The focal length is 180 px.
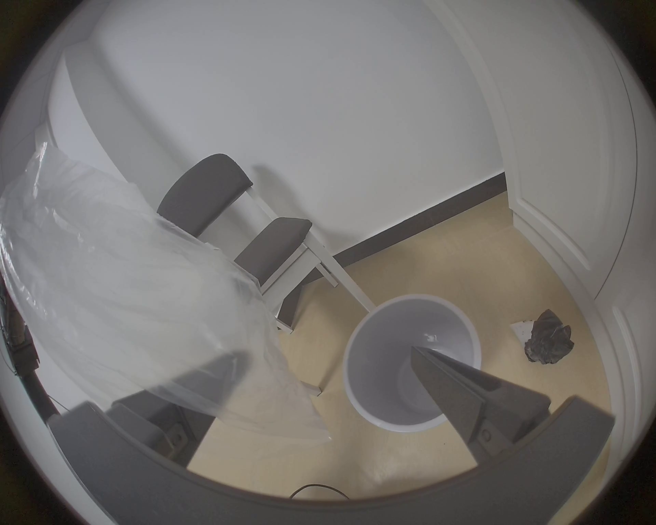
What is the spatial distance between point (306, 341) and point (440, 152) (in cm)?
92.9

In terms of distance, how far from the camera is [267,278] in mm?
327

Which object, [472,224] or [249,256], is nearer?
[249,256]

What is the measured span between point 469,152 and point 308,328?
3.284 ft

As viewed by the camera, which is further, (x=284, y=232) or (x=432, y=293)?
(x=432, y=293)

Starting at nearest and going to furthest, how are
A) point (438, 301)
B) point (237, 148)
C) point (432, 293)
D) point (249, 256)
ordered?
point (438, 301) → point (249, 256) → point (432, 293) → point (237, 148)

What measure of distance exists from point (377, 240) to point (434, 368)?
778 mm

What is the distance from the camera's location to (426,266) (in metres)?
0.608

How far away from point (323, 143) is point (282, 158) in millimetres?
167

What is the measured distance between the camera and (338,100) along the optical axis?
45.8 centimetres

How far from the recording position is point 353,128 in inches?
20.31

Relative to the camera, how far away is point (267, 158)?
614 mm

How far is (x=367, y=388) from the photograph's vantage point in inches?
11.53

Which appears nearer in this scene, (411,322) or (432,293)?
(411,322)

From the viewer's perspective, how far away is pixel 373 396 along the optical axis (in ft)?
0.940

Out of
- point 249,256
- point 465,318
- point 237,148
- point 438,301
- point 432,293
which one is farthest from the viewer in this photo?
point 237,148

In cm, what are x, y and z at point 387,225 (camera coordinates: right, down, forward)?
(26.7, -17.0, 75.7)

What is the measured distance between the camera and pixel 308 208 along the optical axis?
74.8cm

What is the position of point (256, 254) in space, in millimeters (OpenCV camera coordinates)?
(-166, -20, 393)

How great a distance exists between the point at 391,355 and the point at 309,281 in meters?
0.710

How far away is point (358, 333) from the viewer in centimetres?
32.8

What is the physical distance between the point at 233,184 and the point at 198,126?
364 mm

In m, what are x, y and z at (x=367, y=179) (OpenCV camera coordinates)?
(0.153, -0.322, 0.637)
